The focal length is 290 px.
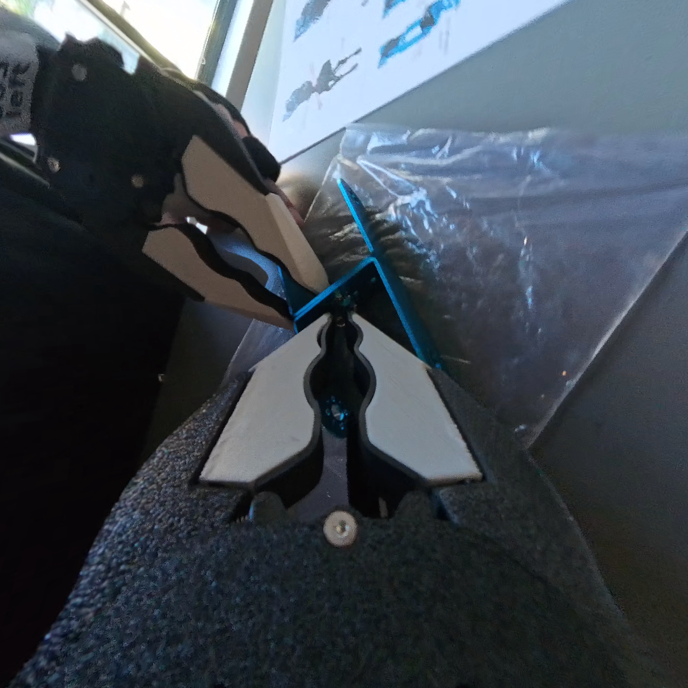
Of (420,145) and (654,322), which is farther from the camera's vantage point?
(420,145)

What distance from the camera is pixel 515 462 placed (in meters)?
0.067

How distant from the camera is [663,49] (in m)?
0.104

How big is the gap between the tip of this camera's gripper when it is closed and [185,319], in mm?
207

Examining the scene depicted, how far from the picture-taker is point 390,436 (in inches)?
2.87

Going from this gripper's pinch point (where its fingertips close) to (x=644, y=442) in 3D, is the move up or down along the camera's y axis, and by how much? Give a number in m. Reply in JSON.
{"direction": "down", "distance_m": 0.045}

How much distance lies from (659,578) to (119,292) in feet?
1.183

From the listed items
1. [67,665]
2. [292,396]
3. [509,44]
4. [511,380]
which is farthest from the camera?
[509,44]

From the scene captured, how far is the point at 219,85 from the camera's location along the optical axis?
1578mm

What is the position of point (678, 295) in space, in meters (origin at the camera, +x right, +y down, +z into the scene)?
(0.103, -0.015, 0.089)

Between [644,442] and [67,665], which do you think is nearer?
[67,665]

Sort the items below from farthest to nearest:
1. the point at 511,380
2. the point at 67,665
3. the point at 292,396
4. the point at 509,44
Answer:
the point at 509,44 → the point at 511,380 → the point at 292,396 → the point at 67,665

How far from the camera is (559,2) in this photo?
12.9 centimetres

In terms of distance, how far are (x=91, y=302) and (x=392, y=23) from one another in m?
0.309

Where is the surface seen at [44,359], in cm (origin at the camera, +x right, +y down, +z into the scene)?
(-22.7, 1.2, 21.9)

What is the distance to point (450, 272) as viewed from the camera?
0.134 meters

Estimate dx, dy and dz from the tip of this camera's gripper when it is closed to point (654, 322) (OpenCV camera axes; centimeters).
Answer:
(9.9, 0.8, -6.1)

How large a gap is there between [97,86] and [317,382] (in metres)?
0.160

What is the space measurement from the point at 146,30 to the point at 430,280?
225.3cm

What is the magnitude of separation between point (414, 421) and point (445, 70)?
19.4 cm

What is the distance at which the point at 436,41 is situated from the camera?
167mm

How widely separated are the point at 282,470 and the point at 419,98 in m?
0.206

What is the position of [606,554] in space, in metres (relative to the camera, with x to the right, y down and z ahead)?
(0.079, 0.063, 0.087)

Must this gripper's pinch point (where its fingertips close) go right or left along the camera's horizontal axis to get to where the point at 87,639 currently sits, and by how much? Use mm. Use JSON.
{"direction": "left", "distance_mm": 35}

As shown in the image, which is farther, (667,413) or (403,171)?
(403,171)

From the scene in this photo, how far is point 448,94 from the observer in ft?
0.510

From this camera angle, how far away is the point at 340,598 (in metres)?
0.043
